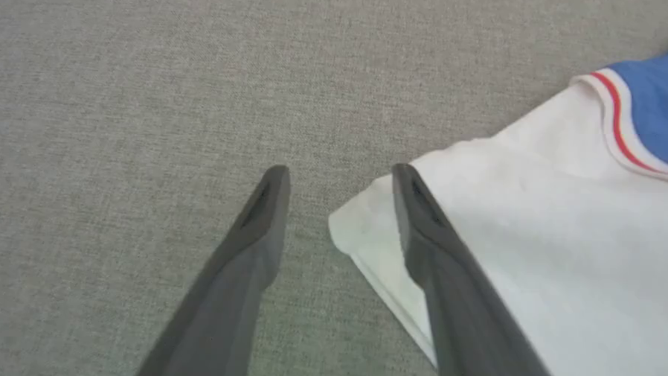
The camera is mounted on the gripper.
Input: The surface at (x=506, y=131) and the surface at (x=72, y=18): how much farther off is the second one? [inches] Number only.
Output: 1.2
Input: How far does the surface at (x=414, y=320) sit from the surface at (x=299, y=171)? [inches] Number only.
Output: 2.6
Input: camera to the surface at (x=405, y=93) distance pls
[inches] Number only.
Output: 6.1
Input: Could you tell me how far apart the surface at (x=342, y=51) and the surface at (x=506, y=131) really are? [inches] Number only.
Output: 3.1
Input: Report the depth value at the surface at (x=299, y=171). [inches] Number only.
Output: 5.6
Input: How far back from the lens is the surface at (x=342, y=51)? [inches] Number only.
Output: 6.4
